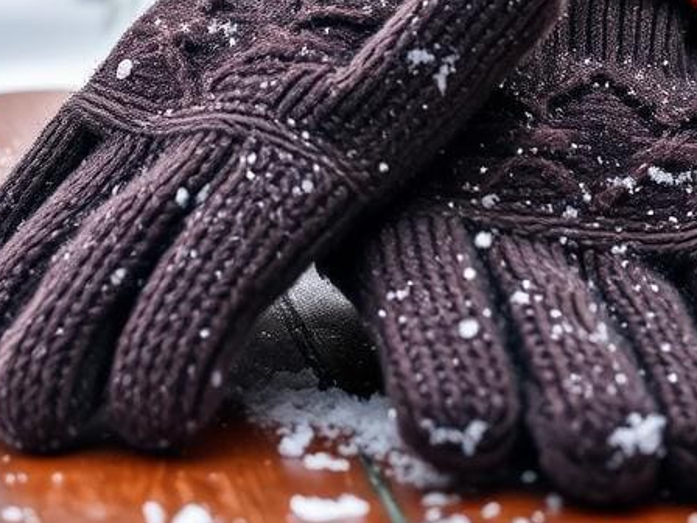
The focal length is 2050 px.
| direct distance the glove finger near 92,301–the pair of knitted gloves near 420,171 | 114 mm |
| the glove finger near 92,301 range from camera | 562 mm |
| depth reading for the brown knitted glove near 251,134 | 592 mm |
